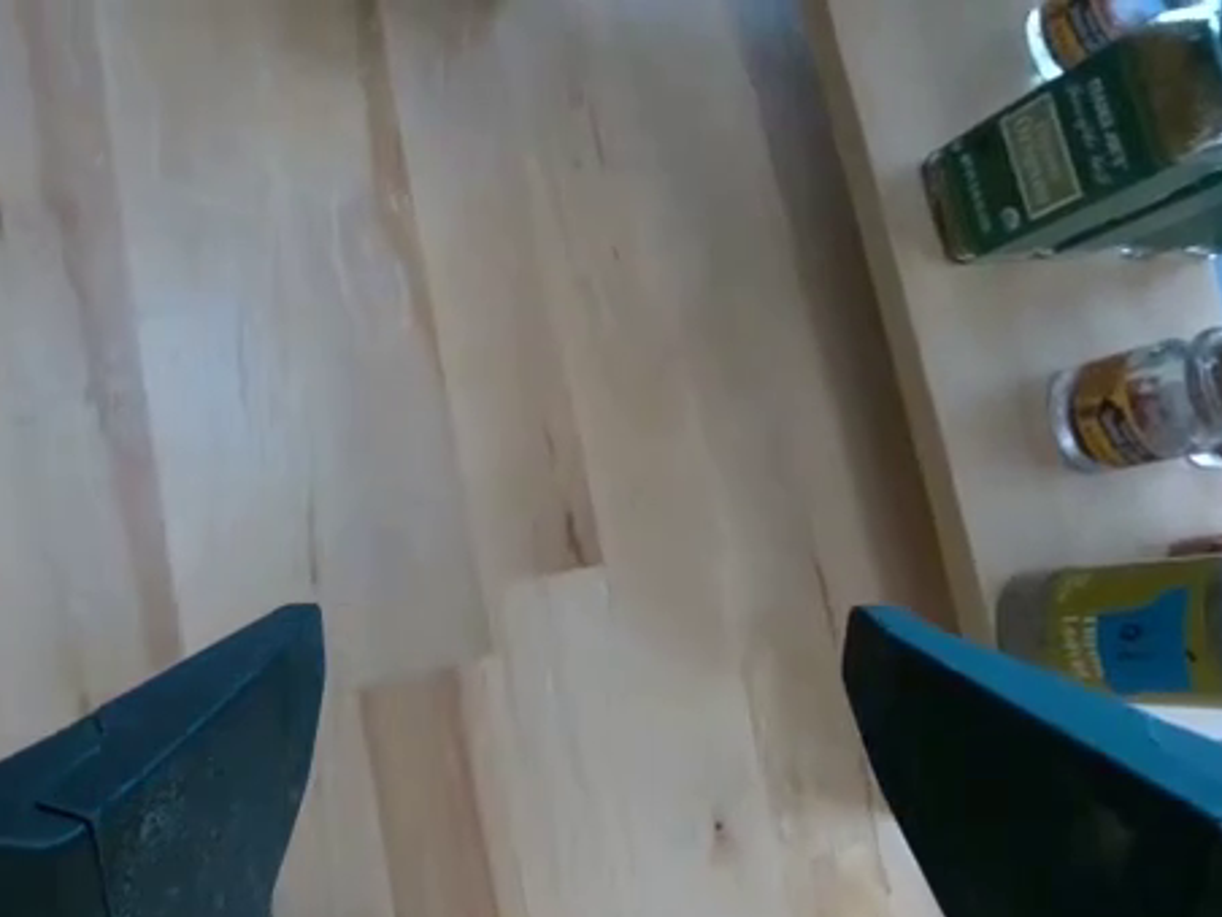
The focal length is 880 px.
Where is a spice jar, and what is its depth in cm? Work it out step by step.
Location: (1212, 631)
Opposite edges: (1176, 561), (1176, 701)
Apparent span = 701 - 561 = 140 px
Physical span ≈ 3.9 cm
Depth = focal length × physical span / apparent span = 880 × 3.9 / 140 = 24.5 cm
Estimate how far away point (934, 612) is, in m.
0.340
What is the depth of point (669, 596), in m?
0.292
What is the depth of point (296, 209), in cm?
26.4
